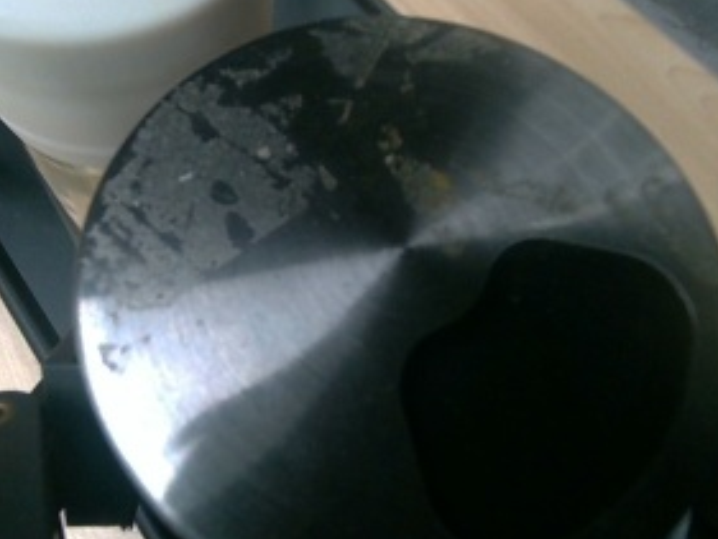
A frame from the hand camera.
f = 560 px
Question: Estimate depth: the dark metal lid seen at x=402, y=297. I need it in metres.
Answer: Approx. 0.067 metres

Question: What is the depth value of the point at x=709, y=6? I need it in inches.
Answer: Approx. 54.9 inches

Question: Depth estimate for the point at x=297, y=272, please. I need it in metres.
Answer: Approx. 0.067 metres

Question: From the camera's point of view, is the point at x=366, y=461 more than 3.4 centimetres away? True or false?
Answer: True

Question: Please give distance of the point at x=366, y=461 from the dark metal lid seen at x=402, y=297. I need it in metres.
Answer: Approx. 0.019 metres

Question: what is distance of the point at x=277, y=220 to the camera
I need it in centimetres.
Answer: Approx. 6.8 centimetres

